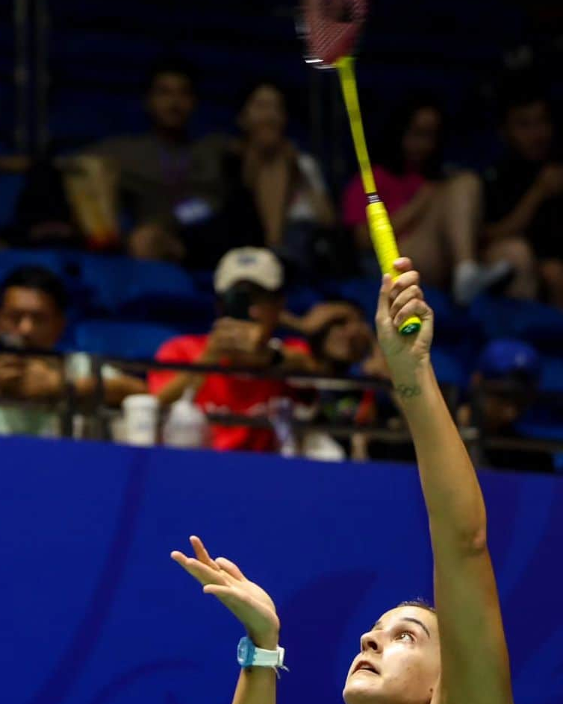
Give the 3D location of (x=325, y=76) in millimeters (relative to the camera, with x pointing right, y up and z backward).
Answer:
(188, 1164, -14407)

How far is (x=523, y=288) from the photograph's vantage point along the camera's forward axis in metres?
12.1

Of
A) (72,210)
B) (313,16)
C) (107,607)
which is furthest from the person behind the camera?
(72,210)

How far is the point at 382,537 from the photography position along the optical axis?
8715 millimetres

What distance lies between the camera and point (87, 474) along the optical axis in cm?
815

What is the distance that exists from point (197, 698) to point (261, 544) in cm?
44

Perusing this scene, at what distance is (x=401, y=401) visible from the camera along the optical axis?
4.87 meters

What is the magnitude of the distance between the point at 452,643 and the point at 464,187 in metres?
7.44

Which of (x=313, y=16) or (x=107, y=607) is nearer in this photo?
(x=313, y=16)

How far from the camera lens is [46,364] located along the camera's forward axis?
825 cm

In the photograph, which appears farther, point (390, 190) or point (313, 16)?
point (390, 190)

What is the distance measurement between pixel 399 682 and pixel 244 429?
3.10 metres

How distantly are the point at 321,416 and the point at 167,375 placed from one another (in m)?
0.46

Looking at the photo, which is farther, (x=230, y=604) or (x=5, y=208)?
(x=5, y=208)

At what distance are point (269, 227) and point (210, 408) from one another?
321 centimetres

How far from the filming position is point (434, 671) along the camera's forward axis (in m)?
5.82

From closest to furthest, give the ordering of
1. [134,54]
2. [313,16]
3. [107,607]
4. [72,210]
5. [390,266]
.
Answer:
[390,266]
[313,16]
[107,607]
[72,210]
[134,54]

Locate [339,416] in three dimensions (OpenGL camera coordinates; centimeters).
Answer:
(15, -17, -893)

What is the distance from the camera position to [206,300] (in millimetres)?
10626

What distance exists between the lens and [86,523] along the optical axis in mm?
8124

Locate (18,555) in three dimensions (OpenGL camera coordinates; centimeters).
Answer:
(-62, -48, -799)

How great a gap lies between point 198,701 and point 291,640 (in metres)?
0.32

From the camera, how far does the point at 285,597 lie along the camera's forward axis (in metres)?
8.46
